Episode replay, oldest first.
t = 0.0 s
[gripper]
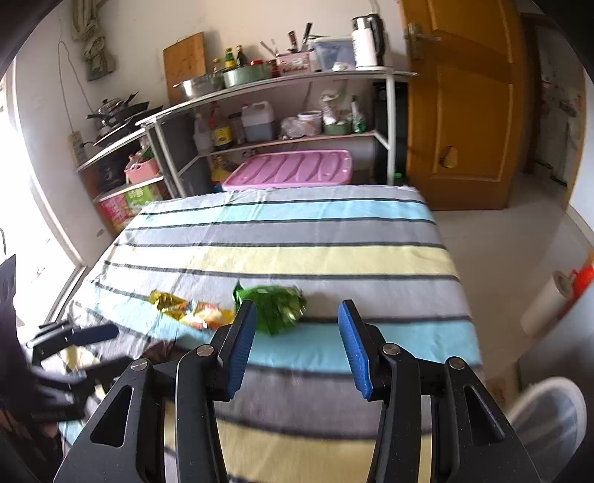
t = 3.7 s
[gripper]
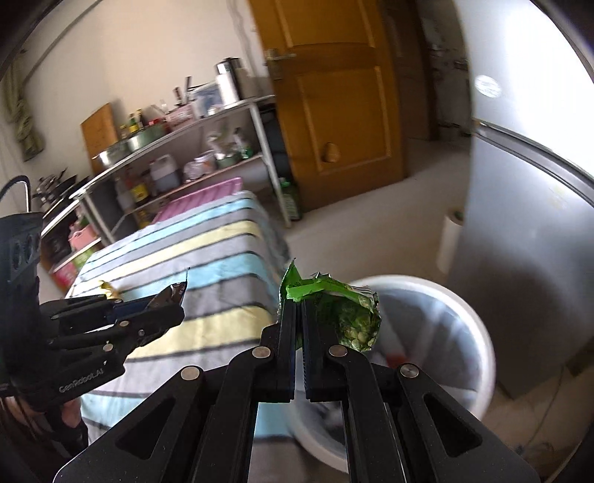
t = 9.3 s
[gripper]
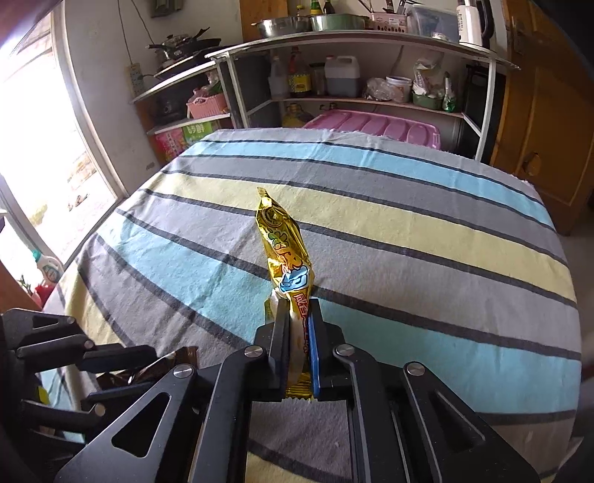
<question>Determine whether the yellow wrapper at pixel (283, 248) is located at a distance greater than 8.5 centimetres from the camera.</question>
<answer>yes</answer>
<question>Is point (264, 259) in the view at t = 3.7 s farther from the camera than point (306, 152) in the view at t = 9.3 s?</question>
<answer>yes</answer>
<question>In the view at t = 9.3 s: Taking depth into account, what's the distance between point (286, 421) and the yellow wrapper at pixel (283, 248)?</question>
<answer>10 centimetres</answer>
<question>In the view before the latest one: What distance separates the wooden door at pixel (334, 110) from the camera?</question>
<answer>107 centimetres</answer>
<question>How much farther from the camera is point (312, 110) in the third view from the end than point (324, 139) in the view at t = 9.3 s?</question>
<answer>78 centimetres</answer>
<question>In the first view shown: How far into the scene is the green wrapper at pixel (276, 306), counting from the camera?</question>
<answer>19 centimetres</answer>
